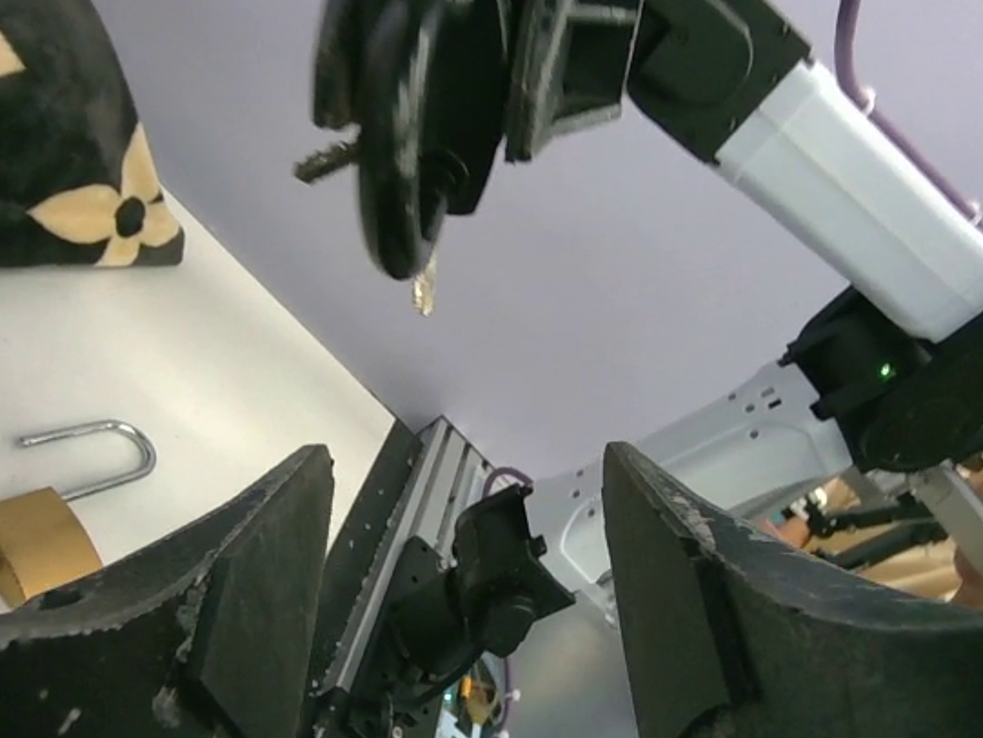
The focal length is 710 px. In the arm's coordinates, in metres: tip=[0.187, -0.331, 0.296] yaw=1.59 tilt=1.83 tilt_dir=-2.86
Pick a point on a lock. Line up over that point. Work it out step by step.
Lock: at (37, 548)
Where the gripper would land: below the image
Offset right in the image: about -0.036 m
Offset up in the image: about 0.140 m
Image right, in the arm's axes = (cos(yaw), sin(yaw)) = (cos(1.59), sin(1.59)) = (-0.019, 1.000)
Image up, in the arm's axes = (-sin(yaw), cos(yaw)) = (-1.000, -0.019)
Move = offset right * image right + offset up * image up = -0.036 * (-0.019, 1.000) + 0.140 * (-1.000, -0.019) = (-0.139, -0.039) m
Goal = tip + move = (0.187, -0.331) + (-0.139, -0.039) = (0.048, -0.370) m
Distance to move = sqrt((-0.139)^2 + (-0.039)^2) = 0.144 m
Lined up to begin with (within 0.02 m)? 0.144 >= 0.02, so no
